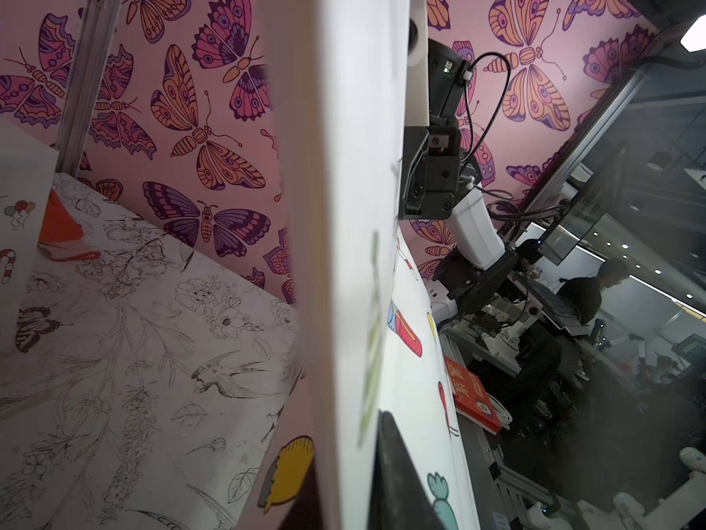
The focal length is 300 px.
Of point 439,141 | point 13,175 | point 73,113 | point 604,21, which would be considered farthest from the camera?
point 73,113

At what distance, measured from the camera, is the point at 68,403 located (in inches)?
15.28

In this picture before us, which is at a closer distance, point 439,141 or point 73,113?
point 439,141

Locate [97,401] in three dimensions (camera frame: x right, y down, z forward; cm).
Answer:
(-33.5, 16.8, 40.6)

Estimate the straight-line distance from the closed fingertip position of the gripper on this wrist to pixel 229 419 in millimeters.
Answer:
465

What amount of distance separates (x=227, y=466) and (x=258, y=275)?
1.496 feet

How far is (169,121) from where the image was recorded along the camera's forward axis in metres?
0.691

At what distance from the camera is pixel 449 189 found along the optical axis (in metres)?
0.253

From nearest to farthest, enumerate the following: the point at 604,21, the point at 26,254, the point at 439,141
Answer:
the point at 439,141
the point at 26,254
the point at 604,21

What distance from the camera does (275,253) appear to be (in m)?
0.783

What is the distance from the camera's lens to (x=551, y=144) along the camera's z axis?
646mm

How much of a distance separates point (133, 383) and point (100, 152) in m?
0.578

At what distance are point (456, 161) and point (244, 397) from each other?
0.486 metres

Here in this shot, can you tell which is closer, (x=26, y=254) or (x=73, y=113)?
(x=26, y=254)

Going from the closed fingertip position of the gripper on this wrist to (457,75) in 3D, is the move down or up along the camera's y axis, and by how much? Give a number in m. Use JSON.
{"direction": "up", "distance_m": 0.216}

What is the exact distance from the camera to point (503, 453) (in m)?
0.793

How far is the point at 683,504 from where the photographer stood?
594mm

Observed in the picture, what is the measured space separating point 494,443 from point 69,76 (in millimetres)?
1301

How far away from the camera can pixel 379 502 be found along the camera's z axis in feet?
0.213

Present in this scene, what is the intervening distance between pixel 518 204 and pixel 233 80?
700 millimetres

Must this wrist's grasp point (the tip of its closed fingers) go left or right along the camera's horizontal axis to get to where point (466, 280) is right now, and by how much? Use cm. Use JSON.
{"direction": "right", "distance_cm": 19.6}

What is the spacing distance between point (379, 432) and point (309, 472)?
0.021 metres

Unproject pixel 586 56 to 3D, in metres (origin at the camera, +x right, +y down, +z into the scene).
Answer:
(0.481, -0.400, 0.583)

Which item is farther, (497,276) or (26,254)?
(497,276)

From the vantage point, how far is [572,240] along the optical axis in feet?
1.996

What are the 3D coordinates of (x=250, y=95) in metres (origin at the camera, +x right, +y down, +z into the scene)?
(-0.223, -0.350, 0.656)

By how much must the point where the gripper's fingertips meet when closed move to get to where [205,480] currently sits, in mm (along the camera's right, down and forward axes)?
(-195, 215, 306)
